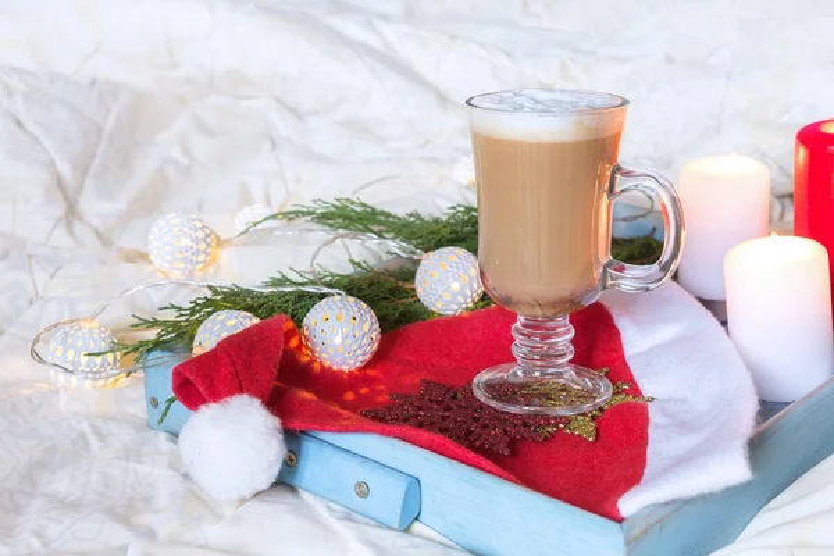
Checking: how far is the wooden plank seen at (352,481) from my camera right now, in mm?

Approximately 794 millimetres.

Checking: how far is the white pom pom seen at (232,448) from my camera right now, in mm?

Approximately 783 millimetres.

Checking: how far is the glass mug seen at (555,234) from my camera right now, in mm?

Approximately 816 millimetres.

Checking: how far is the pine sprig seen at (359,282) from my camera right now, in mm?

Approximately 965 millimetres.

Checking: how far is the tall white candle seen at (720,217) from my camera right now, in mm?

Approximately 955 millimetres.

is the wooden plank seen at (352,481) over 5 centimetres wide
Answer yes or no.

no

